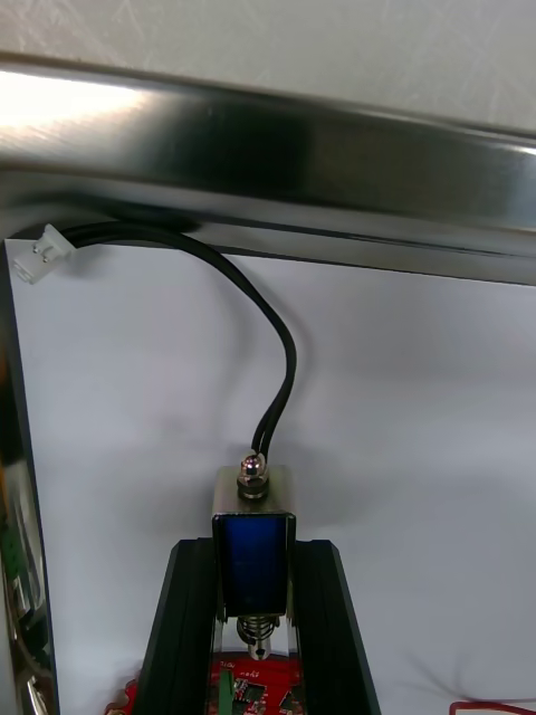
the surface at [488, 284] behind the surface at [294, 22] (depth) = 2.0 centimetres
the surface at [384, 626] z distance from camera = 13.1 centimetres
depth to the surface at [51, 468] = 9.7 centimetres
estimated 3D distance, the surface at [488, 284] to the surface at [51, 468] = 10.2 centimetres
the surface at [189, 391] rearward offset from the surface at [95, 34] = 2.4 centimetres
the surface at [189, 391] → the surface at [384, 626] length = 9.9 centimetres
